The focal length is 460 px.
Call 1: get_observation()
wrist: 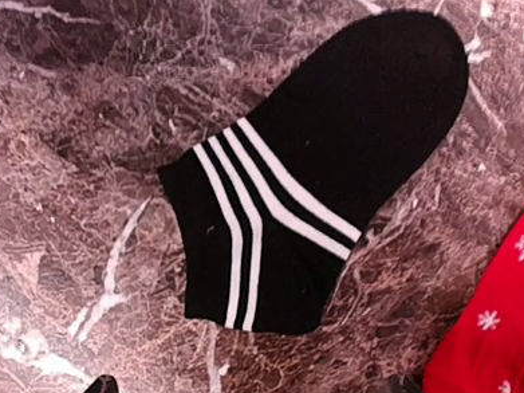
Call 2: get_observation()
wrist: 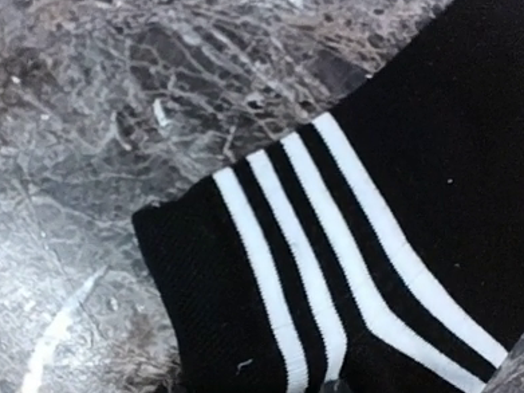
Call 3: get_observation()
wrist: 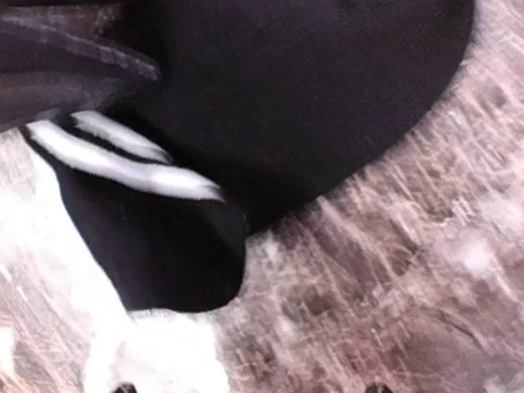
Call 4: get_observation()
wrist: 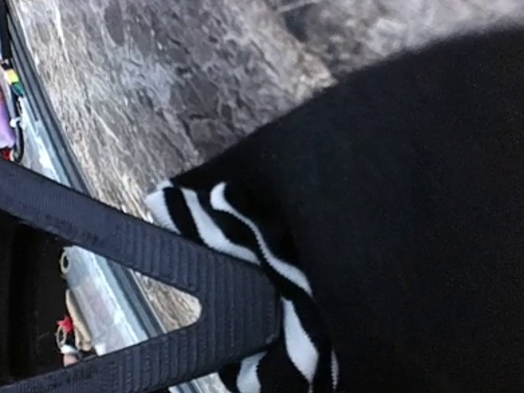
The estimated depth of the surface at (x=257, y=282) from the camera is 8.4 centimetres.
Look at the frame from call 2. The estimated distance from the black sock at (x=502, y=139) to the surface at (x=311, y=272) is 5.6 centimetres.
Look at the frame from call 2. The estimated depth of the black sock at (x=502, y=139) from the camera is 10.0 centimetres.
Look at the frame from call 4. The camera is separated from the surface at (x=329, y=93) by 6.7 centimetres.
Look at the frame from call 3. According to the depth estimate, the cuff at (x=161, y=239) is 12.1 centimetres from the camera.
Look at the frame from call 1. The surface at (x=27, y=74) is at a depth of 20.5 centimetres.
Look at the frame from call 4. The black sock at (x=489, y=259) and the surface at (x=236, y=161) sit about 5.9 centimetres from each other.
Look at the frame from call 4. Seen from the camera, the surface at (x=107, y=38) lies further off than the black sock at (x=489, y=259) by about 8.4 centimetres.
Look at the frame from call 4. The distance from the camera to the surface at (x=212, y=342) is 7.9 centimetres.
